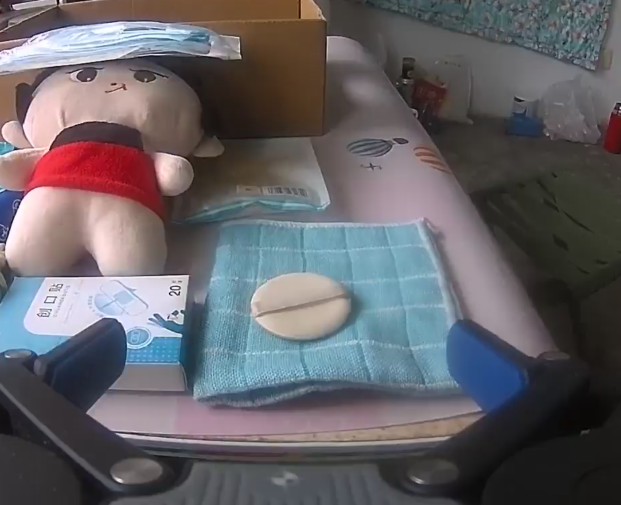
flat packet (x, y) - (258, 189)
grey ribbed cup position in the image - No grey ribbed cup in view
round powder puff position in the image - (301, 310)
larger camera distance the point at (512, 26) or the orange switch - No orange switch visible
